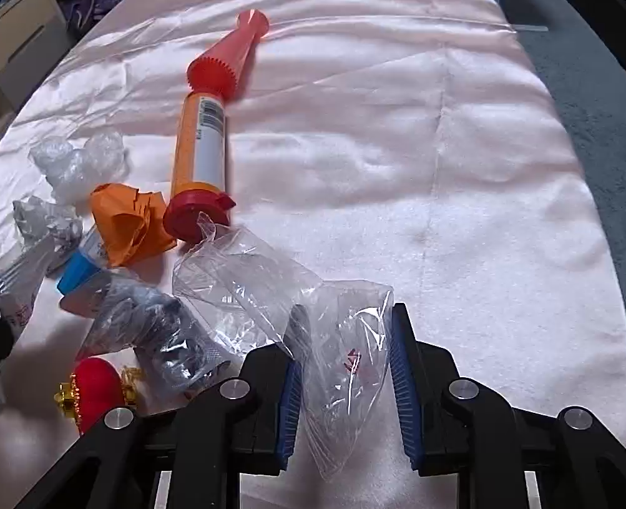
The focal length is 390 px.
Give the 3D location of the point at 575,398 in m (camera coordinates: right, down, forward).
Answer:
(0.100, 0.058, 0.116)

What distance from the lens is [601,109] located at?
669 millimetres

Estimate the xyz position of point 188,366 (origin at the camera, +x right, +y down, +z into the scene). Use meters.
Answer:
(-0.050, 0.045, 0.142)

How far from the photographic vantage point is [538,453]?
0.197 ft

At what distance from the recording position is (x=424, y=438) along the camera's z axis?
0.068 metres

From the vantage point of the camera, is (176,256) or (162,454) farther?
(176,256)

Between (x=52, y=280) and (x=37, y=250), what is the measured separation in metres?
0.069

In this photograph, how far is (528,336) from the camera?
0.438ft

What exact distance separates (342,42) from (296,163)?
0.406ft

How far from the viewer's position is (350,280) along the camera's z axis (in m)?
0.160

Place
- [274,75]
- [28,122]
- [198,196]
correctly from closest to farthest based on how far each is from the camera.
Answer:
[198,196], [274,75], [28,122]

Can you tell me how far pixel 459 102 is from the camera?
0.203m

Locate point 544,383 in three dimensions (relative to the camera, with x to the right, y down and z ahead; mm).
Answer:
(87, 52, 123)

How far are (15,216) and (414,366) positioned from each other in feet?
0.771

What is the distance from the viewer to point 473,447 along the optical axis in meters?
0.061

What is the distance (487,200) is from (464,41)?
0.483ft

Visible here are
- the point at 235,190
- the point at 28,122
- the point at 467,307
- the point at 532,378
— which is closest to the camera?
the point at 532,378

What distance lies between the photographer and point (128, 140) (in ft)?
0.815

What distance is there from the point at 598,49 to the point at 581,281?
45.20 inches

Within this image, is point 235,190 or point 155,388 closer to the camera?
point 155,388

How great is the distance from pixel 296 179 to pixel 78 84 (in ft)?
1.007

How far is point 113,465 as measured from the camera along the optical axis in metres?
0.057

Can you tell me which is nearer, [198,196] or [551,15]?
[198,196]
